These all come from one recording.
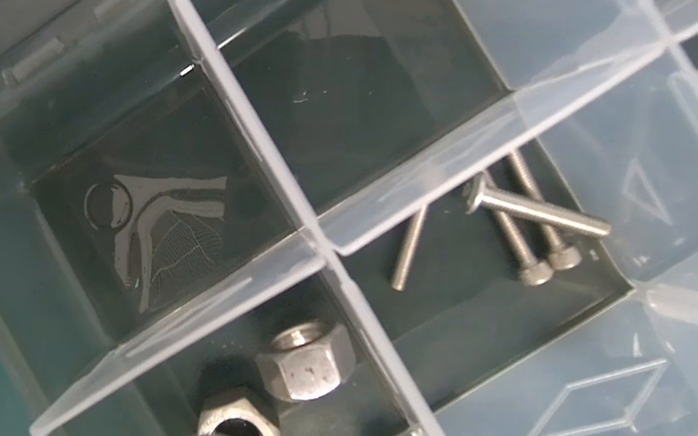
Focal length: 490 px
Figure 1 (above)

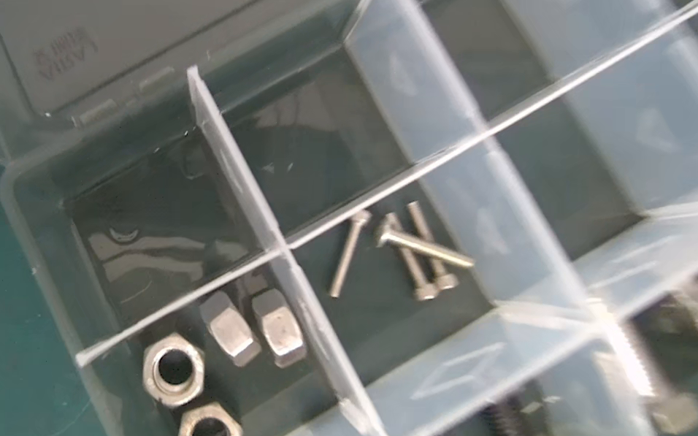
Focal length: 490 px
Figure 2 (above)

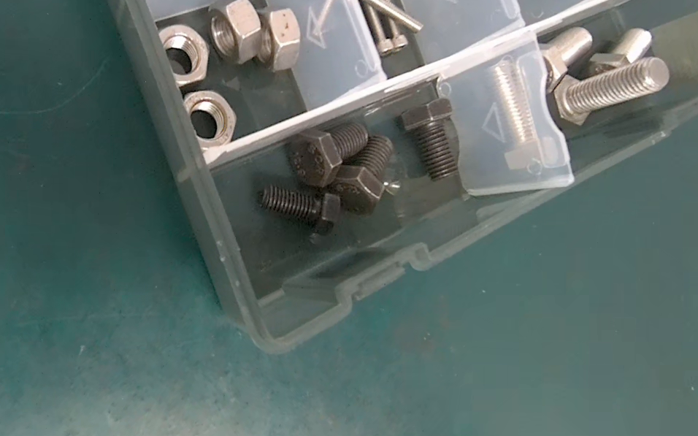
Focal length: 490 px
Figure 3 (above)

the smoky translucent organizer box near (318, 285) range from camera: 20 centimeters
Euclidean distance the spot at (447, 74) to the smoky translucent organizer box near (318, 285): 11 centimeters
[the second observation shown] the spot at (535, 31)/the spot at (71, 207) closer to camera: the spot at (71, 207)
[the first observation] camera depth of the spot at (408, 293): 16 centimeters
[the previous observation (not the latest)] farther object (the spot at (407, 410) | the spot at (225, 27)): the spot at (225, 27)
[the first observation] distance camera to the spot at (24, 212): 13 centimeters
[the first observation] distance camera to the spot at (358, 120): 15 centimeters
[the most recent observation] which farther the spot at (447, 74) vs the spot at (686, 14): the spot at (686, 14)
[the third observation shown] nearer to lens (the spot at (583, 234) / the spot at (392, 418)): the spot at (392, 418)
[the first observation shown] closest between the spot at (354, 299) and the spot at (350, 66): the spot at (354, 299)
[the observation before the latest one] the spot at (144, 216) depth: 19 centimeters
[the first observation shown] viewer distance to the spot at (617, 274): 17 centimeters
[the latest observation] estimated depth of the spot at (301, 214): 21 centimeters
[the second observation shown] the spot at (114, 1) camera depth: 20 centimeters
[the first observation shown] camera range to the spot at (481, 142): 12 centimeters
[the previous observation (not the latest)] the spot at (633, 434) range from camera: 18 centimeters
